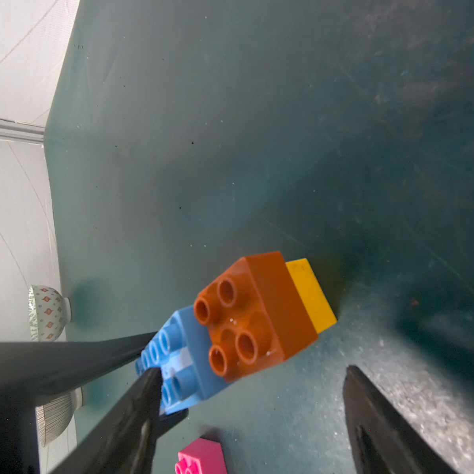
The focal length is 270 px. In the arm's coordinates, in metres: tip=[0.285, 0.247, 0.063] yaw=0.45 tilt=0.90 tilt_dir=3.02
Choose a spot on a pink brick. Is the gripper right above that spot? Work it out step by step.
Pink brick: pixel (202, 455)
Where the gripper would land: (321, 342)
Gap right in the picture: about -0.081 m
Gap up in the picture: about -0.093 m
Picture right, in the arm's axes = (cos(yaw), sin(yaw)) = (cos(0.45), sin(0.45)) = (0.900, 0.435)
Picture up, in the arm's axes = (-sin(yaw), cos(yaw)) = (-0.435, 0.900)
Move = gap right * picture right + gap up * picture up = -0.081 * (0.900, 0.435) + (-0.093) * (-0.435, 0.900) = (-0.032, -0.119) m
Target = tip + move = (0.285, 0.247) + (-0.032, -0.119) = (0.253, 0.128) m
Distance to move = sqrt((-0.032)^2 + (-0.119)^2) = 0.123 m
Lined up (within 0.02 m)? 0.123 >= 0.02, so no
